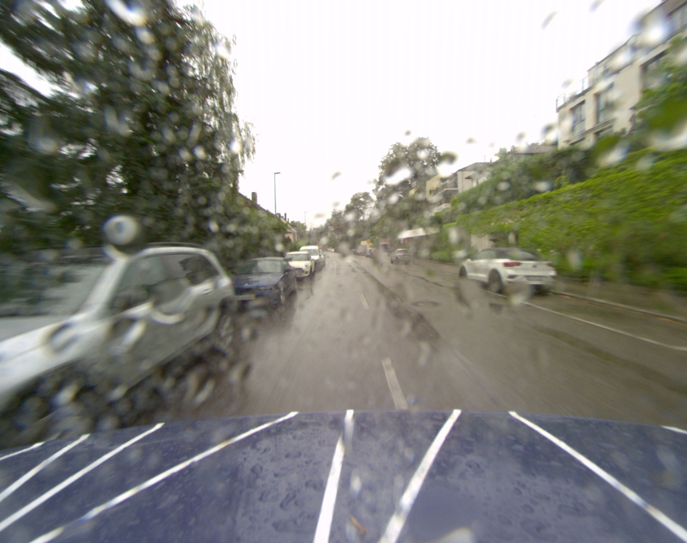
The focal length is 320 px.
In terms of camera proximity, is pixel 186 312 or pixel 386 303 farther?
pixel 386 303

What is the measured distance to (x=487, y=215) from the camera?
916 inches

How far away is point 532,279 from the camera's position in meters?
9.49

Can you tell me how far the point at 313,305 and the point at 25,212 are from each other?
659 centimetres

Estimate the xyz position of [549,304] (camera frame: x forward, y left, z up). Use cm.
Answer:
(913, -598, -94)

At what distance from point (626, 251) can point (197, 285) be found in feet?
38.0

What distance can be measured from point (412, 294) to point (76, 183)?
970cm

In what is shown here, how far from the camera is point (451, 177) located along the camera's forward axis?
191ft

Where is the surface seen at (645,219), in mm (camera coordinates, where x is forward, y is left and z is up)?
(10771, -10651, 1844)

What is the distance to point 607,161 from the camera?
12.3 meters

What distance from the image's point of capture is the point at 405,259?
94.5 ft

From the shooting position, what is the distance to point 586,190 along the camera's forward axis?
44.2 ft

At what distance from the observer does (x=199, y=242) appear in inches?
493

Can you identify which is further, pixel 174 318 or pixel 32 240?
pixel 32 240

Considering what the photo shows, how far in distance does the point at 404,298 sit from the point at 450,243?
78.6ft

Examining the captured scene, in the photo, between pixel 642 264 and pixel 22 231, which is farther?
pixel 642 264

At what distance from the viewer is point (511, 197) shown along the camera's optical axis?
20168mm

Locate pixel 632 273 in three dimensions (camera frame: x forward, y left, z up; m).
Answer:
(9.64, -9.00, -0.05)

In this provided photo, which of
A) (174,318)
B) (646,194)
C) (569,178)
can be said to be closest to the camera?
(174,318)

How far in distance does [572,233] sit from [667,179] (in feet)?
15.6

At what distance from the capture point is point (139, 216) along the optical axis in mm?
9291

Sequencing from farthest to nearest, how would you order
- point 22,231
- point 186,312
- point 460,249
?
point 460,249 → point 22,231 → point 186,312

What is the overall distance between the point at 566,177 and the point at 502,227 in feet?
21.3
